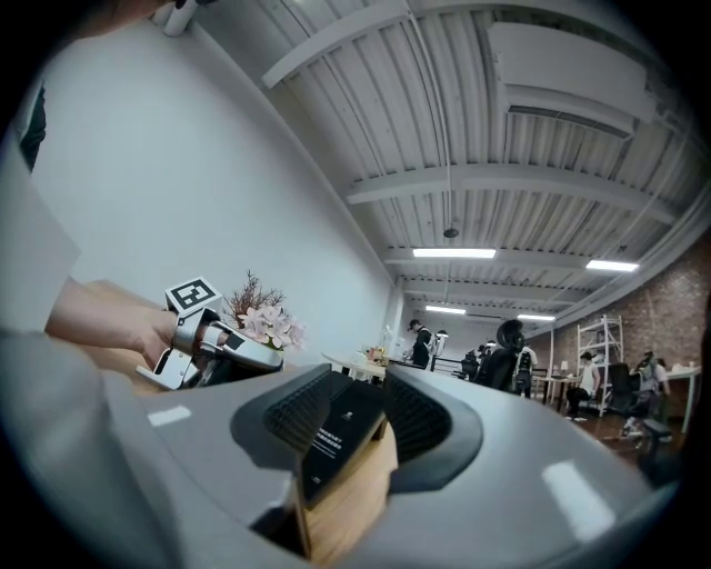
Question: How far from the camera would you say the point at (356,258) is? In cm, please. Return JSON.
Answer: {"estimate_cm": 282.6}

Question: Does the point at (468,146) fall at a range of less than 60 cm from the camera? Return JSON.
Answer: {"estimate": false}

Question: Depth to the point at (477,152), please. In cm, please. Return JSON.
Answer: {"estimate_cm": 136.6}

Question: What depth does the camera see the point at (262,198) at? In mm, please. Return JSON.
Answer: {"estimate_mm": 1355}

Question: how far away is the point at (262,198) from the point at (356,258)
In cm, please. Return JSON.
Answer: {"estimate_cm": 174.9}

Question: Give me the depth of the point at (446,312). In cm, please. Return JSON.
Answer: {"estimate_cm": 493.4}

